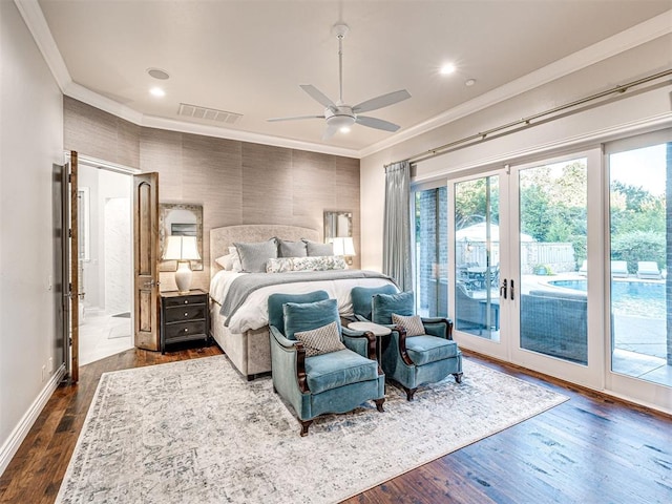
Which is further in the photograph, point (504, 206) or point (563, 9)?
point (504, 206)

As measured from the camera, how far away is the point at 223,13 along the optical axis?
8.89 ft

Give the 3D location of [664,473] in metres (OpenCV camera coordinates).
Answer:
(1.96, 1.32, 2.12)

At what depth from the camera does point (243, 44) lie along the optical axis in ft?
10.3

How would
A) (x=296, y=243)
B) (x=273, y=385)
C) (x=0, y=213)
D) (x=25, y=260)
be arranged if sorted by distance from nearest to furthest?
(x=0, y=213), (x=25, y=260), (x=273, y=385), (x=296, y=243)

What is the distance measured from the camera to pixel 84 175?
6.96 m

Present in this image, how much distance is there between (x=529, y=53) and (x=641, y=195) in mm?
1604

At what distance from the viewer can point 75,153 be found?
346 cm

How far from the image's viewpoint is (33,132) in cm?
283

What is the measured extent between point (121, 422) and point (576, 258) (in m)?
4.31

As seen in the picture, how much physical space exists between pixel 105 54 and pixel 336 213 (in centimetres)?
395

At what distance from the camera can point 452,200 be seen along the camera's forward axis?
15.8ft

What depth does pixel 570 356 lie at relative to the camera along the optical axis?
11.6 ft

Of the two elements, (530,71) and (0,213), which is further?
(530,71)

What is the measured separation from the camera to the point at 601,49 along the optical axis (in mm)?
3096

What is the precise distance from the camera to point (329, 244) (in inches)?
235

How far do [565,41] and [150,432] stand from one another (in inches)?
183

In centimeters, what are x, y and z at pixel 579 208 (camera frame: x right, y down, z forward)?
(238, -43, 346)

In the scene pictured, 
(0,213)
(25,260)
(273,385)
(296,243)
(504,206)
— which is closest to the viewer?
(0,213)

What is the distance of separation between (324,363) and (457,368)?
1.44m

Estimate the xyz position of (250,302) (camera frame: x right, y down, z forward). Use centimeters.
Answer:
(-85, 50, 350)

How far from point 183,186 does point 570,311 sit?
16.7 ft

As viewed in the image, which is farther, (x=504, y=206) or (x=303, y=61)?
(x=504, y=206)
